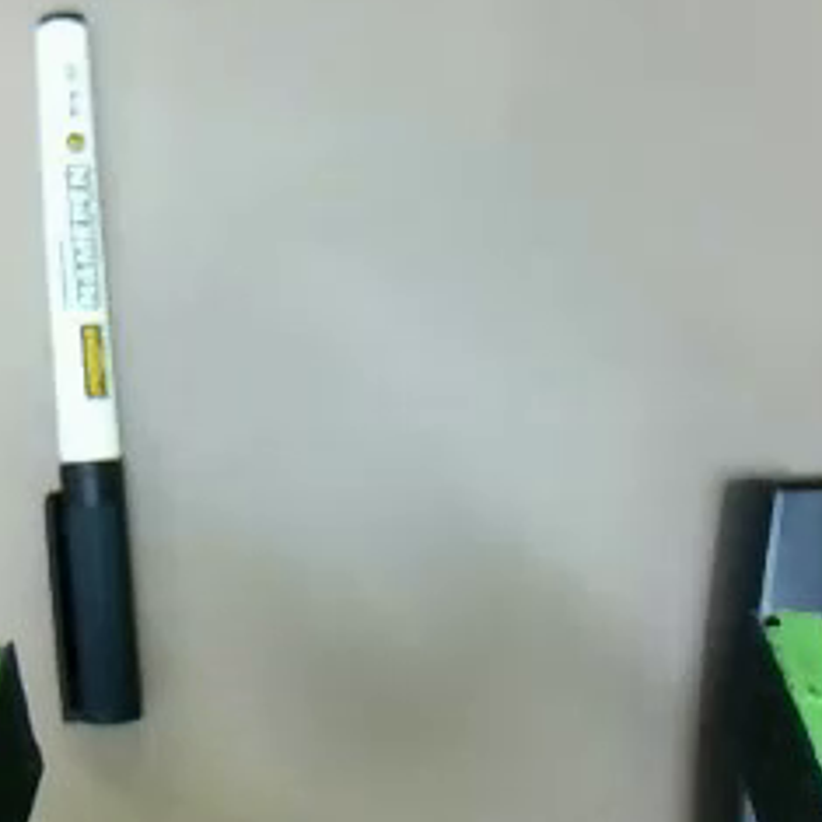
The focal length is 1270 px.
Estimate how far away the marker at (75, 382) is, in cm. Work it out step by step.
Physical size ≈ 13.6 cm
Endpoints: (47, 19), (102, 723)
Size in the image = sqrt((102 - 47)^2 + (723 - 19)^2) = 706 px
Distance = focal length * physical size / size in the image = 1270 * 13.6 / 706 = 24.5 cm
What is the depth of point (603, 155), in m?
0.26
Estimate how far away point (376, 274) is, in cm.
24.9
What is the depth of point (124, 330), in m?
0.24
